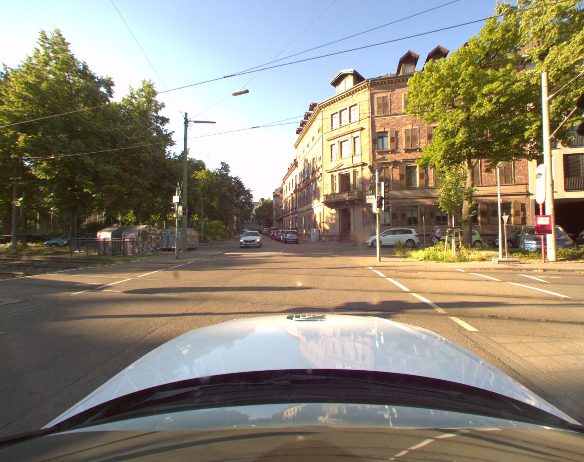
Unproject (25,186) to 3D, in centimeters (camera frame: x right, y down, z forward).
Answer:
(-2105, -353, 1992)

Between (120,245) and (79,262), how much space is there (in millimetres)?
1991

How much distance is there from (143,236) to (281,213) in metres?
54.2

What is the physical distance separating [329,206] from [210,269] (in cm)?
2016

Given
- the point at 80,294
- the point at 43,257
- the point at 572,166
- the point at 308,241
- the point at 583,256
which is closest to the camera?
the point at 80,294

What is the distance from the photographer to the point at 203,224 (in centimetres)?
3830

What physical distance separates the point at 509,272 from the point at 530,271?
2.20 ft

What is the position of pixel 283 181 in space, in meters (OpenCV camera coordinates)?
(-1.85, -11.53, 55.85)

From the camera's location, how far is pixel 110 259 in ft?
46.1

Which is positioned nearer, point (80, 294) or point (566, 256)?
point (80, 294)

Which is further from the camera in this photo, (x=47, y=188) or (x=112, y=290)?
(x=47, y=188)

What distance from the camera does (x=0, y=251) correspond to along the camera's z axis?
60.4ft

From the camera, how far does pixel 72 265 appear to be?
13469mm

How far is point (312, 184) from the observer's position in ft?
110

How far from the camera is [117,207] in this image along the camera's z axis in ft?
76.0

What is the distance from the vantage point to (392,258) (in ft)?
41.2

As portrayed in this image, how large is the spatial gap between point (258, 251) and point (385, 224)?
45.5ft

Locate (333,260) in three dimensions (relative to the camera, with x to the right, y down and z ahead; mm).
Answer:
(2064, 1402, 11702)

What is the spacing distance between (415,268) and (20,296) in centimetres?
1129

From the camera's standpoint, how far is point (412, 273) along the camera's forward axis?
7733 millimetres

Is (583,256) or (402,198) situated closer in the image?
(583,256)

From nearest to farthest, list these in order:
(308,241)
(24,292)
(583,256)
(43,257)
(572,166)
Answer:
1. (24,292)
2. (583,256)
3. (43,257)
4. (572,166)
5. (308,241)

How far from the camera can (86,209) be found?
18426mm
